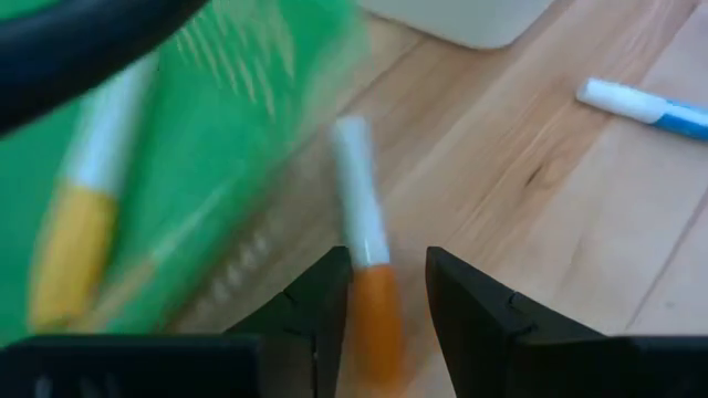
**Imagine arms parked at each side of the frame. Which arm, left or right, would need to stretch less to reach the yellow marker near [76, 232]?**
left

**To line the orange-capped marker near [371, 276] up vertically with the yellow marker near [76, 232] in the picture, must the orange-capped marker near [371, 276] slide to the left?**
yes

